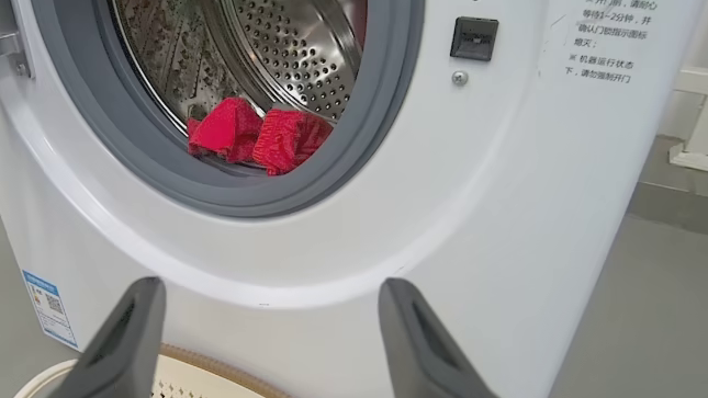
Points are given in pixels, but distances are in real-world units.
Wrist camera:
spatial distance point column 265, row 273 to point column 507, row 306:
20.1 cm
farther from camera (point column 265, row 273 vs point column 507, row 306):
point column 265, row 273
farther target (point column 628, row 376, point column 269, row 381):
point column 628, row 376
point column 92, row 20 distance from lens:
47.2 cm
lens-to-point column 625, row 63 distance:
28.0 cm
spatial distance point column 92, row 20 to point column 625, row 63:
42.1 cm
